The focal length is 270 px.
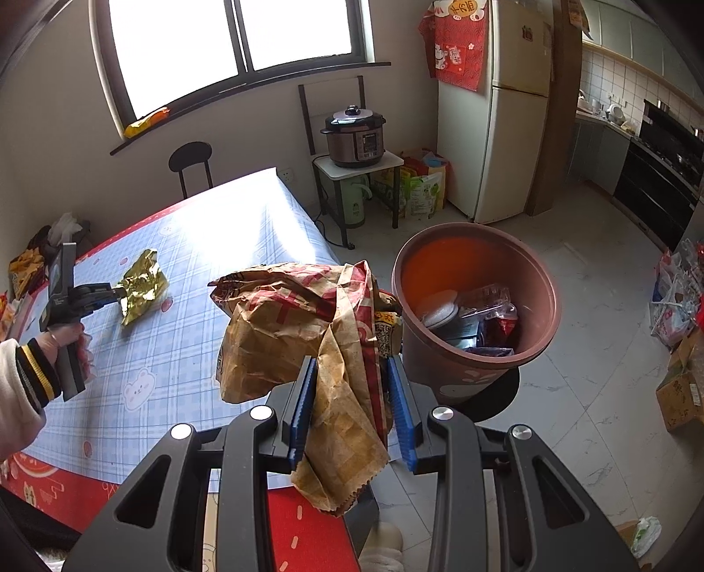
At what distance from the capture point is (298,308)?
0.13 meters

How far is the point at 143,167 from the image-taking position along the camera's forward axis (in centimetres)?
98.7

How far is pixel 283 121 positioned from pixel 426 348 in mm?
1379

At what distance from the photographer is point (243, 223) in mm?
449

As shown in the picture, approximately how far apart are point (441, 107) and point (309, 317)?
5.475 feet

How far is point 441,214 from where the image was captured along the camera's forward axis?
158.6cm

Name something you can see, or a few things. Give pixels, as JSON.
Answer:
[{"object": "terracotta-coloured bin", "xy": [479, 373]}]

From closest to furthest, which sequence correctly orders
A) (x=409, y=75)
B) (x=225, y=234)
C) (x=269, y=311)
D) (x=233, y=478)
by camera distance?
(x=233, y=478) < (x=269, y=311) < (x=225, y=234) < (x=409, y=75)

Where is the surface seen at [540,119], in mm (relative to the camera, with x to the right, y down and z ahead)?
(1068, -971, 1001)

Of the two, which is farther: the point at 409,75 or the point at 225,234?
the point at 409,75

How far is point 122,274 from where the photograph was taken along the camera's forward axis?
16.65 inches

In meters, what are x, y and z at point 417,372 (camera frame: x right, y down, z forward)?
(0.112, 0.133, 0.430)

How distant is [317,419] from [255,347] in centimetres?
5.5

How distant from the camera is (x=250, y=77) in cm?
102.4

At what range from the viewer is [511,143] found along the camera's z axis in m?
1.08

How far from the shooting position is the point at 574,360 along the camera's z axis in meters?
0.88

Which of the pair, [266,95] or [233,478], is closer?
[233,478]

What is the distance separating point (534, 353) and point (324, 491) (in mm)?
295
